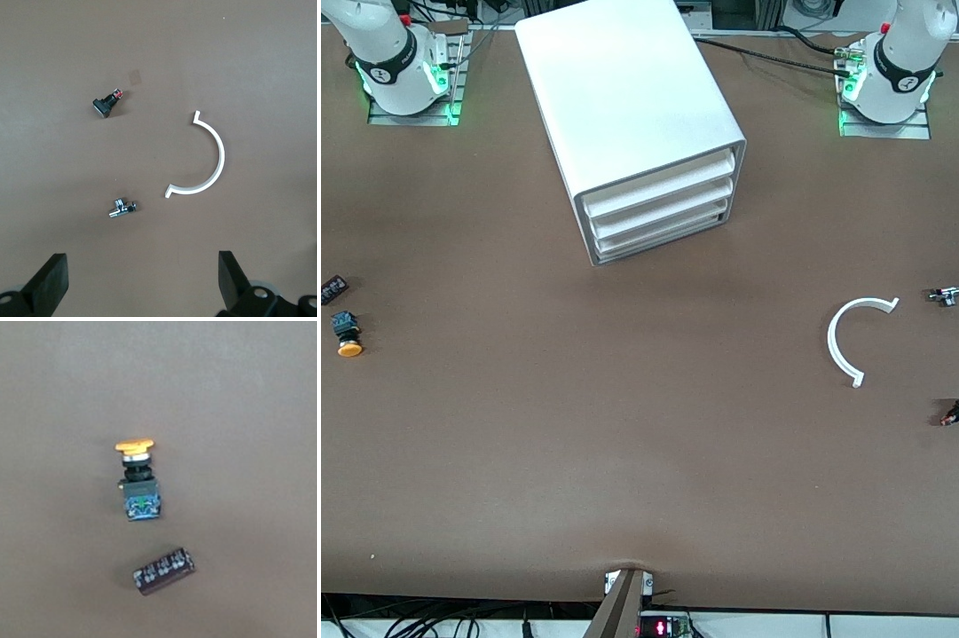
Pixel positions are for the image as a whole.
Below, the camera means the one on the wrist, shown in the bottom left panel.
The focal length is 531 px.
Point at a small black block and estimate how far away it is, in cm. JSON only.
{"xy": [166, 570], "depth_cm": 55.6}
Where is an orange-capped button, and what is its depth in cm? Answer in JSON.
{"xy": [139, 487], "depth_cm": 53.5}
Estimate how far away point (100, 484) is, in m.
0.563
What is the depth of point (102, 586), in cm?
58.8
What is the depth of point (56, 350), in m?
0.536
